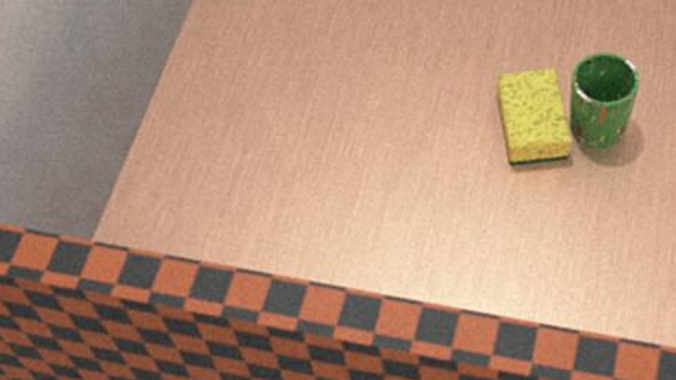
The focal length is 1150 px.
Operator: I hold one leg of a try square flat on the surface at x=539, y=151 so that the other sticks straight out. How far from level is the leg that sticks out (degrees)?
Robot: 1°
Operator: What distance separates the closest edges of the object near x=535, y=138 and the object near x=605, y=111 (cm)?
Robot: 0.5 cm
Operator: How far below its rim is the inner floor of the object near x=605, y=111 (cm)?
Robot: 6.5 cm
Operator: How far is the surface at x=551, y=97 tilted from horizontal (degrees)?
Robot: 1°
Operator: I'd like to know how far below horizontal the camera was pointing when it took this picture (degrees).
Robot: 55°
